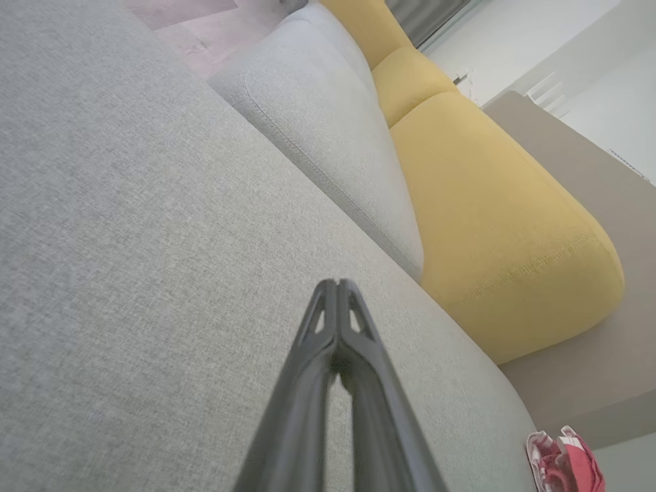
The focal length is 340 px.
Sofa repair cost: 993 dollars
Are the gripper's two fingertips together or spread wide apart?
The two fingertips are together.
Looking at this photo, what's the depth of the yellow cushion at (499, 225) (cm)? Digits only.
74
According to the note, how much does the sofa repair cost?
993 dollars
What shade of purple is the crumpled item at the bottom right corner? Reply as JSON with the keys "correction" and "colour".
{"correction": "The item at the bottom right is not purple", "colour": "red and pink"}
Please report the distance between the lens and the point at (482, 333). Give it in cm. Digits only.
75
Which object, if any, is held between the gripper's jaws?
Nothing, it's empty
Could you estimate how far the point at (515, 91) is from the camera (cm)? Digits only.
164
